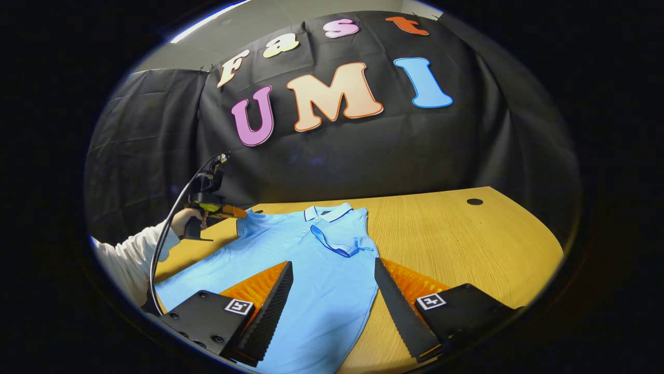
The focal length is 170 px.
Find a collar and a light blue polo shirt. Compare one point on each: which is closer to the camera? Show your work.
Collar: at (337, 211), depth ≈ 53.4 cm
Light blue polo shirt: at (317, 238), depth ≈ 38.8 cm
Compare the depths: 38.8 < 53.4
Answer: light blue polo shirt
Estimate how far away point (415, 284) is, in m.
0.09
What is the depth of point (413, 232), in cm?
33.3
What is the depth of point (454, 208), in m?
0.39
